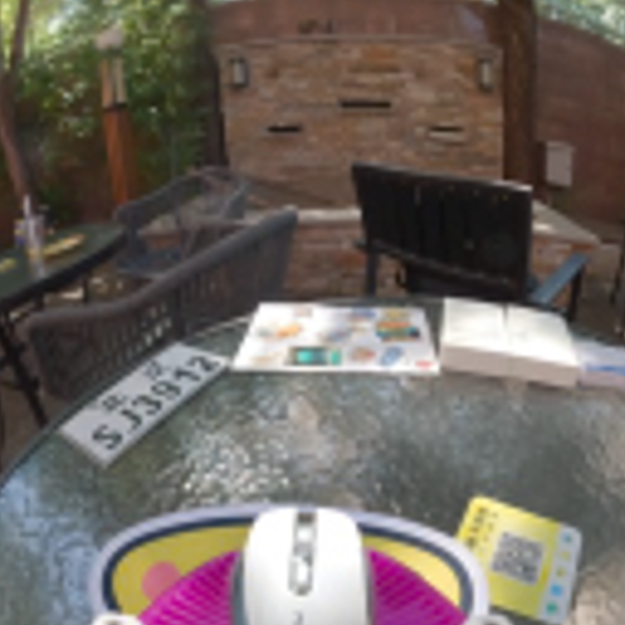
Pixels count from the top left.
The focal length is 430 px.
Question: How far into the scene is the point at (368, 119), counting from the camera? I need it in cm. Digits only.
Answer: 364.5

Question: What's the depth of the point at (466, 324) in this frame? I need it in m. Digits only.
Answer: 0.452

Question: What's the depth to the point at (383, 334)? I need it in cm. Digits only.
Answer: 49.4

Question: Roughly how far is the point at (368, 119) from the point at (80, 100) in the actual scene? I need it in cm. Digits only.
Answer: 263.0

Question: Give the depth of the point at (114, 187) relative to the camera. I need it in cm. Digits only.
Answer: 305.0

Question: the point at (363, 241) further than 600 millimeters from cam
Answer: yes

